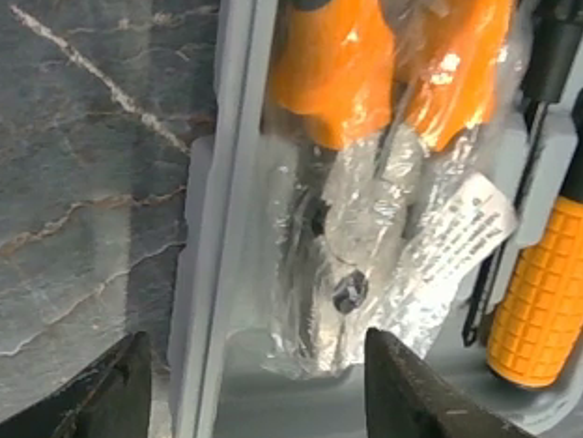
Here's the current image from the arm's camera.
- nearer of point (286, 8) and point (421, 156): point (286, 8)
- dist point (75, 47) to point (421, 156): 0.073 meters
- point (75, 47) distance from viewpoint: 0.141 meters
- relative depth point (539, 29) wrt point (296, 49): 0.032 meters
